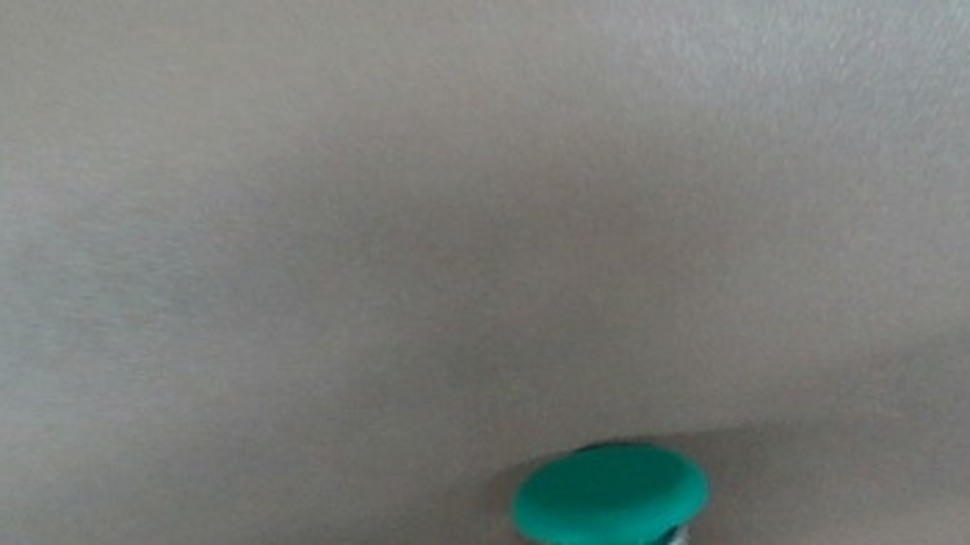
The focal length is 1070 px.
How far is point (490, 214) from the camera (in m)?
0.220
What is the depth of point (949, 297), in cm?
21.7
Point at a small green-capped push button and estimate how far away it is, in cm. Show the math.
Location: (612, 502)
Opposite edges: (515, 503), (703, 503)
Size in the image = 703 - 515 = 188 px
Actual size ≈ 3.8 cm
Distance from the camera = focal length × actual size / size in the image = 1070 × 3.8 / 188 = 21.6 cm
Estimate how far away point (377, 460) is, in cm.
23.9
